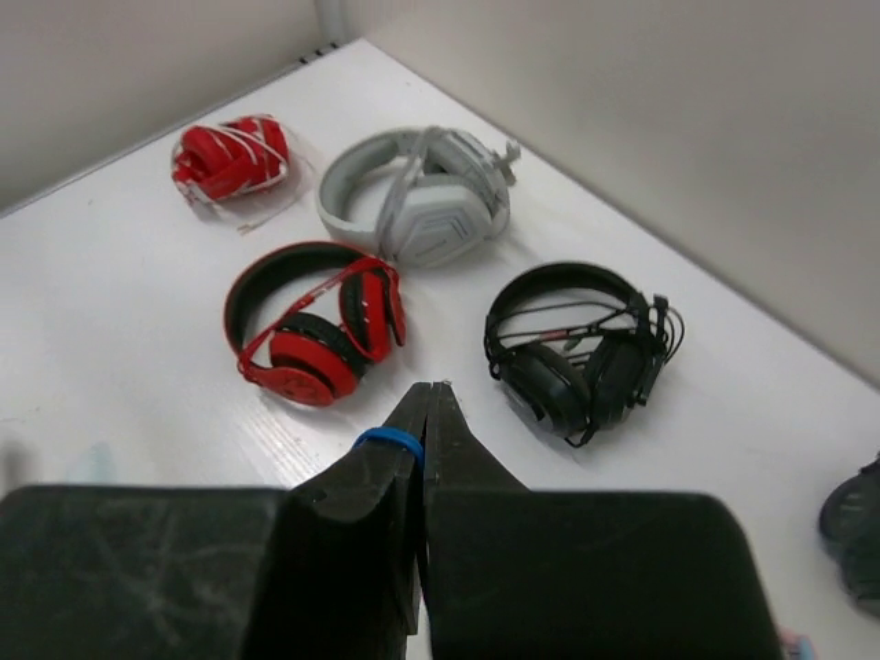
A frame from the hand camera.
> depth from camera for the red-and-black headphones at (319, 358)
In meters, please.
0.450 meters
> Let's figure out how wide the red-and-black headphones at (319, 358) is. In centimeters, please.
17.5 centimeters
